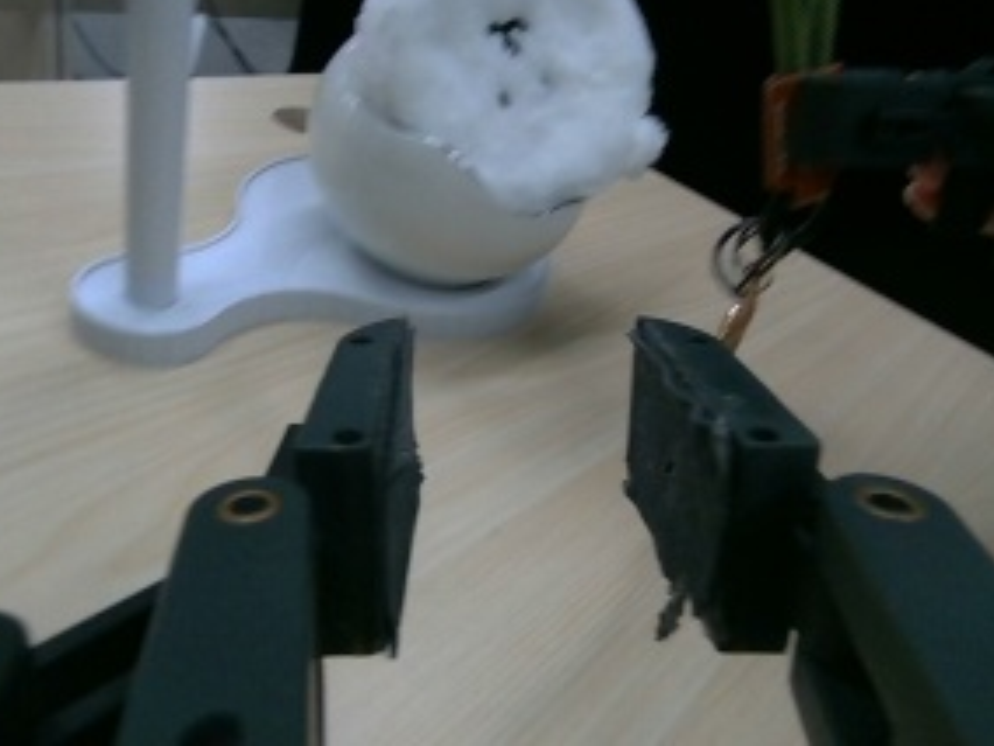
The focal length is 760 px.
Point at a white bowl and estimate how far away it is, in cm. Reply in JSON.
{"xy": [418, 211], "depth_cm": 31.3}
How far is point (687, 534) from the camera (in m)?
0.082
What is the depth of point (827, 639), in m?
0.068
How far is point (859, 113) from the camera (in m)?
0.207
